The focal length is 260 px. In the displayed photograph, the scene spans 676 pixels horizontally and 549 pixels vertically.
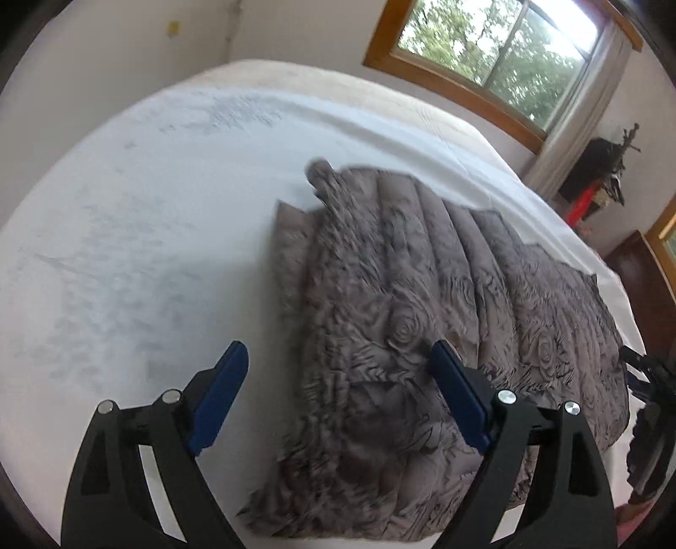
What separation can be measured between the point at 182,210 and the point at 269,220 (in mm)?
79

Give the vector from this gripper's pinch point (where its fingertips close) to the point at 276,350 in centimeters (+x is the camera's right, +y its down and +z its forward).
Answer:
(-3.5, 0.4, 1.0)

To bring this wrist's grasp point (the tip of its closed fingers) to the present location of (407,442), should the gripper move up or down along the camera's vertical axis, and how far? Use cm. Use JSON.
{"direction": "down", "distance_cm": 3.5}

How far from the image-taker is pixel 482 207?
35.6cm

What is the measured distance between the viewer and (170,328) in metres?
0.131

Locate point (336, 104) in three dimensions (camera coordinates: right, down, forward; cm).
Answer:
(-0.6, -37.1, 45.8)

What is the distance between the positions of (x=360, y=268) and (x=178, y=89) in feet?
2.134

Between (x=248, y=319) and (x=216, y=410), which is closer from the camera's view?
(x=216, y=410)

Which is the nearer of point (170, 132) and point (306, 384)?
point (306, 384)

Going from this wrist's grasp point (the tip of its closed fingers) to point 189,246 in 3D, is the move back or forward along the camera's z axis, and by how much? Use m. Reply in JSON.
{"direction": "forward", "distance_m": 0.038}

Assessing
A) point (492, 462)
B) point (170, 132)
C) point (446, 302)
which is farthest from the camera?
point (170, 132)

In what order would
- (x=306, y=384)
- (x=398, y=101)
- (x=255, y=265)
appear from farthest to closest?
(x=398, y=101)
(x=255, y=265)
(x=306, y=384)

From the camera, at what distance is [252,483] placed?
0.297ft

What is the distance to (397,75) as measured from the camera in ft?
4.106

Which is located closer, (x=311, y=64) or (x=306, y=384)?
(x=306, y=384)

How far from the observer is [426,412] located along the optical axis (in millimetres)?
102

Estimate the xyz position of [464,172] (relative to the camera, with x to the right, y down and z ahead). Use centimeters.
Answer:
(23.2, -20.2, 41.3)

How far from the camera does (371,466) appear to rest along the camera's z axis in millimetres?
87

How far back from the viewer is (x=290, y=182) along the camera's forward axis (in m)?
0.243

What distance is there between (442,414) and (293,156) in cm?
29.2

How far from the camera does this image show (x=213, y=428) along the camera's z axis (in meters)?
0.070

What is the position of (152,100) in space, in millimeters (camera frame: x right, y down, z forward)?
(-398, -384, 343)

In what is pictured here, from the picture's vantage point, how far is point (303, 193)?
237 millimetres

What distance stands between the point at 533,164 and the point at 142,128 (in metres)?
2.284

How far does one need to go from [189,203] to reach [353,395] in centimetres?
20.0

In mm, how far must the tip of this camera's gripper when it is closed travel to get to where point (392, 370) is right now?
33

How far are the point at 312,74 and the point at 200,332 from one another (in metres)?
0.877
